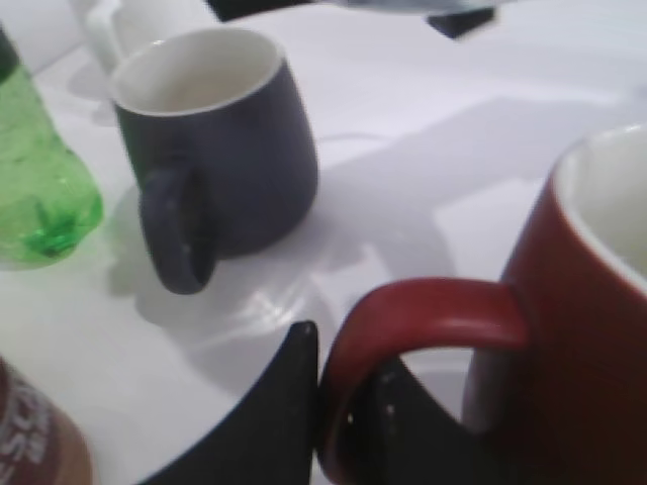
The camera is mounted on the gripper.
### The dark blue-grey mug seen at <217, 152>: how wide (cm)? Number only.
8.1

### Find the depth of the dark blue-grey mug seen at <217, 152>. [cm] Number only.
19.9

